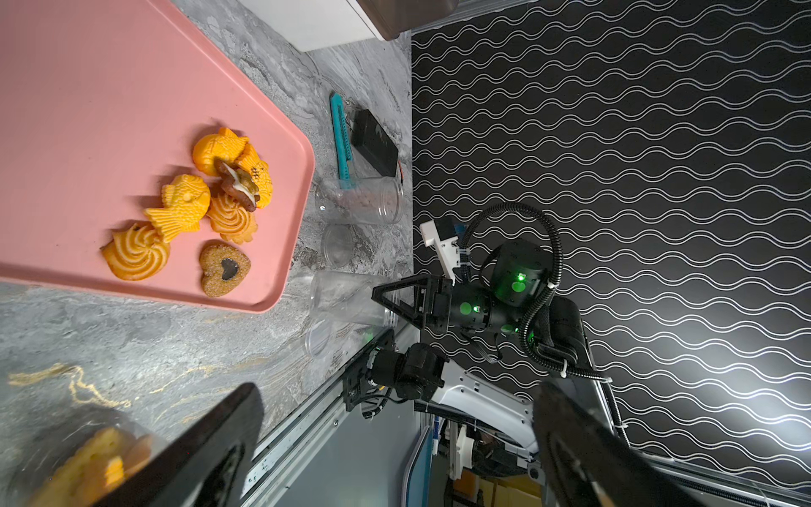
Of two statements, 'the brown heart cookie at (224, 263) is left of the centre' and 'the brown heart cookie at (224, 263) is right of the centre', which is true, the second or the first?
The first.
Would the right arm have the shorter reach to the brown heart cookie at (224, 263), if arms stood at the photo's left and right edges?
No.
